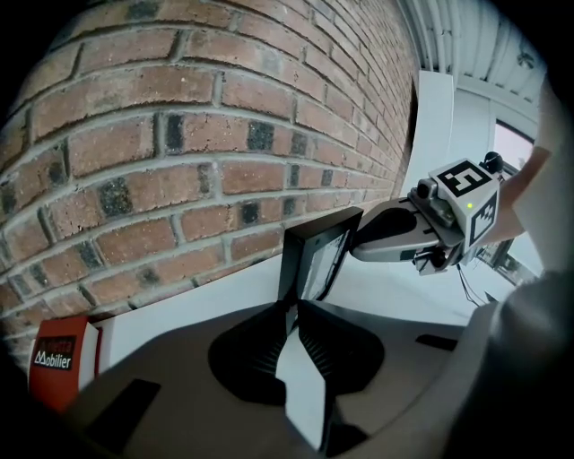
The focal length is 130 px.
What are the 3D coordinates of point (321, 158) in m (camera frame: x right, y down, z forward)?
(0.069, -0.160, 0.266)

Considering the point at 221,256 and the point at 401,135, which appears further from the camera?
the point at 401,135

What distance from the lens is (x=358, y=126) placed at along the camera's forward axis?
29.7 cm

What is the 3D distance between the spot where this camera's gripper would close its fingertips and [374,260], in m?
0.104

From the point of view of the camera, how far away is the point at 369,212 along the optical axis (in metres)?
0.181

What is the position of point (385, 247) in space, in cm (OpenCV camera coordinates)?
(10.7, 1.7, 13.2)

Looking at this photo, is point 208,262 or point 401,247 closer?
point 401,247

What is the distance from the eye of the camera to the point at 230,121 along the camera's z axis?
0.134 meters

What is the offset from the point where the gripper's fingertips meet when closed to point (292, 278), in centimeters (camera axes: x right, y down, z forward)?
(-0.5, -1.7, -0.6)

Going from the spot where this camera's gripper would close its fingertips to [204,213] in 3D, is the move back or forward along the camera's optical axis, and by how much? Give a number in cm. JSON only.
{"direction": "forward", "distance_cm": 5.8}

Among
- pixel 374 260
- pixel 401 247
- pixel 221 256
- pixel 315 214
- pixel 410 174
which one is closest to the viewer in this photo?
pixel 401 247

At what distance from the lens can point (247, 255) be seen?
250 millimetres

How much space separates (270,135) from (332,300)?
0.285 m

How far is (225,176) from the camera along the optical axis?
0.540ft

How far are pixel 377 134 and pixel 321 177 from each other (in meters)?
0.359

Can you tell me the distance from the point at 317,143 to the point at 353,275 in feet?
0.937

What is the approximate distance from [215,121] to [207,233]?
15.1 cm

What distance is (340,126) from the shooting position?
0.257 metres

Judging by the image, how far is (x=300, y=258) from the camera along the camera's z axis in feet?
0.319

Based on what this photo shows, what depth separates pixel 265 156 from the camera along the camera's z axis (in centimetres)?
18.9

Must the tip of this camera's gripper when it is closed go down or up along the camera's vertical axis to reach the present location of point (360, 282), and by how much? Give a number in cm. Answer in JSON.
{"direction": "down", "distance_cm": 5.2}

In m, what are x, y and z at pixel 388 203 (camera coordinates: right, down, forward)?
(0.147, -0.042, 0.172)

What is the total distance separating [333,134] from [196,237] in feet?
1.088

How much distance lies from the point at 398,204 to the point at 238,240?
255mm

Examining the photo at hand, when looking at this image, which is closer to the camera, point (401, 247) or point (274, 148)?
point (401, 247)

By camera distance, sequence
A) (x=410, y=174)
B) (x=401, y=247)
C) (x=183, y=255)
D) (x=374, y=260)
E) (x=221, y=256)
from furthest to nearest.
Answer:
(x=410, y=174), (x=221, y=256), (x=183, y=255), (x=374, y=260), (x=401, y=247)

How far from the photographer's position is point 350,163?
1.136ft
